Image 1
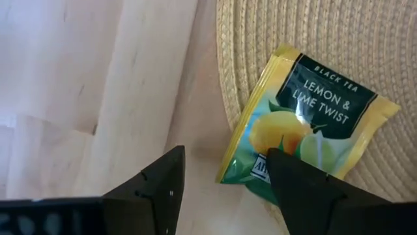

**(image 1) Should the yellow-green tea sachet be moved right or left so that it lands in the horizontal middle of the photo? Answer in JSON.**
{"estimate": "left"}

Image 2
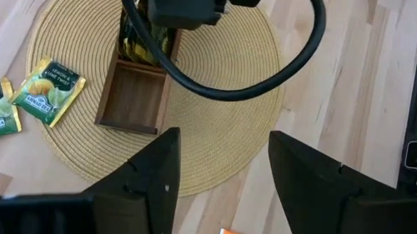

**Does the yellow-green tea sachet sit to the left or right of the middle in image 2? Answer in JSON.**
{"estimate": "left"}

